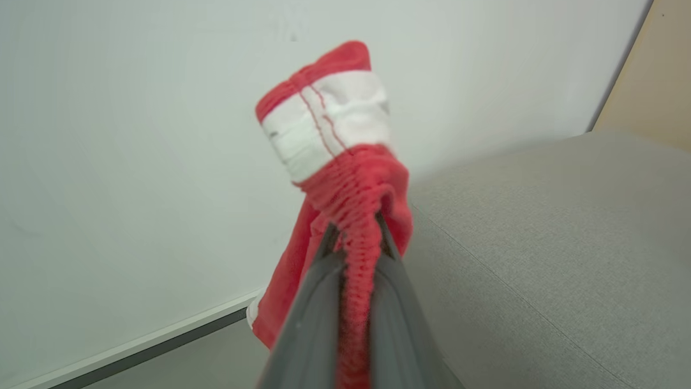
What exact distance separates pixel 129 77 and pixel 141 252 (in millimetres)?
284

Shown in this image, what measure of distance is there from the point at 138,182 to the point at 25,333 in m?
0.31

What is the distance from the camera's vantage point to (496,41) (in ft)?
2.15

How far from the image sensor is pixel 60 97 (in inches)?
14.37

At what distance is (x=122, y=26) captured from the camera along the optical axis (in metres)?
0.37

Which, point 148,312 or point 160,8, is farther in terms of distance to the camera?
point 148,312

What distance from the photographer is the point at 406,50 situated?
1.824ft

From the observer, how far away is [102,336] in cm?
54.9

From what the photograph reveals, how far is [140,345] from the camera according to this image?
0.59 m

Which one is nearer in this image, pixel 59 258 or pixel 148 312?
pixel 59 258

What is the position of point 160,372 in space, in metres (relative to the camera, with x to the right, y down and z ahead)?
(-0.363, 0.349, 0.589)

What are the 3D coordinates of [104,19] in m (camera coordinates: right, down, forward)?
(-0.279, -0.203, 0.356)

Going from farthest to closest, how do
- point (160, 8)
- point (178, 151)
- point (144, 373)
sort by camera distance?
point (144, 373) > point (178, 151) > point (160, 8)

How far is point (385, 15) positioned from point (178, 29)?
1.020ft

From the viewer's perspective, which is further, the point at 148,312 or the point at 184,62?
the point at 148,312

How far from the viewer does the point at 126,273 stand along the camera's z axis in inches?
20.49

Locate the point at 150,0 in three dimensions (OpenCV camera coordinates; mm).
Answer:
(-232, -230, 368)

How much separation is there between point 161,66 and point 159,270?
0.35 metres

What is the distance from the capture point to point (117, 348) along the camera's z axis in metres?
0.58

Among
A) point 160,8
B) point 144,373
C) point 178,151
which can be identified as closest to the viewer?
point 160,8

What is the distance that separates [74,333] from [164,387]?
18.6 centimetres

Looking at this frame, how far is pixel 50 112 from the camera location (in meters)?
0.36

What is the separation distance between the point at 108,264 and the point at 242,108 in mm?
334
